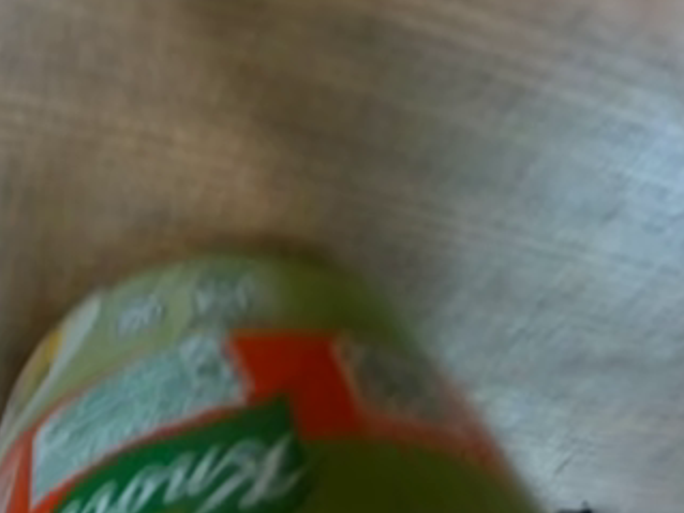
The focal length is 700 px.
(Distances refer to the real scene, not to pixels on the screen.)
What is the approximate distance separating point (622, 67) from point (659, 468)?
0.08 m

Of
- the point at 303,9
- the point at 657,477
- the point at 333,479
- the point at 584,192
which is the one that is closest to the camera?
the point at 333,479

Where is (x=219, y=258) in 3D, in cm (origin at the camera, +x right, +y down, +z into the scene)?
(-1.7, 0.0, 9.7)

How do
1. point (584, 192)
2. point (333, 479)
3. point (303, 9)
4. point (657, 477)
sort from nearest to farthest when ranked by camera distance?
point (333, 479), point (303, 9), point (584, 192), point (657, 477)

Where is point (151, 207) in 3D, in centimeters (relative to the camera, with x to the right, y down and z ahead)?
(-2.6, -0.7, 9.2)

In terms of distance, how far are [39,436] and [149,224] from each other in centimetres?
3.3

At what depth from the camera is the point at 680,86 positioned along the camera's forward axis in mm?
105

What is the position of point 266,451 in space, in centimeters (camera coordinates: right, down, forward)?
(-0.7, 1.7, 6.1)

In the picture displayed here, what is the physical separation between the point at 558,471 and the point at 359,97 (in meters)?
0.08

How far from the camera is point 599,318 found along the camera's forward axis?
0.12m

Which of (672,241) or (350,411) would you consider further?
(672,241)

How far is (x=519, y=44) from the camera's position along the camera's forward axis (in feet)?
0.32

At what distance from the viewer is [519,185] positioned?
0.346 feet

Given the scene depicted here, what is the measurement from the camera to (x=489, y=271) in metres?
0.11

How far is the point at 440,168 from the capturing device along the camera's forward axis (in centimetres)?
10.1

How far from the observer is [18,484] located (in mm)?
67

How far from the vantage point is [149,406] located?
6.7 centimetres

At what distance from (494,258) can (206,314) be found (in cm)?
4.9

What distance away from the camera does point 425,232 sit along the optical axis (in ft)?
0.34

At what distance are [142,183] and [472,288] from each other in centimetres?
5.3

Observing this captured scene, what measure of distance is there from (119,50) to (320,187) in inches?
1.25

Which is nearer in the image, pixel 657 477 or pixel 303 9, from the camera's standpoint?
pixel 303 9
